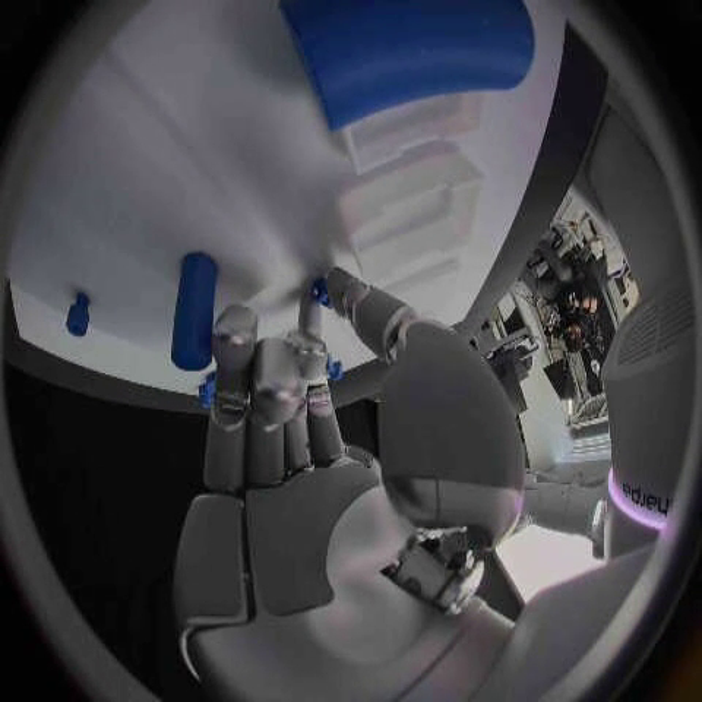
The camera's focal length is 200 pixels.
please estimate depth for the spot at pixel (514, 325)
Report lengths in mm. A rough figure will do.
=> 1065
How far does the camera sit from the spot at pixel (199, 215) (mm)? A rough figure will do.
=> 60
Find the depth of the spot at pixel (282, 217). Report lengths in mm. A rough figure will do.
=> 79
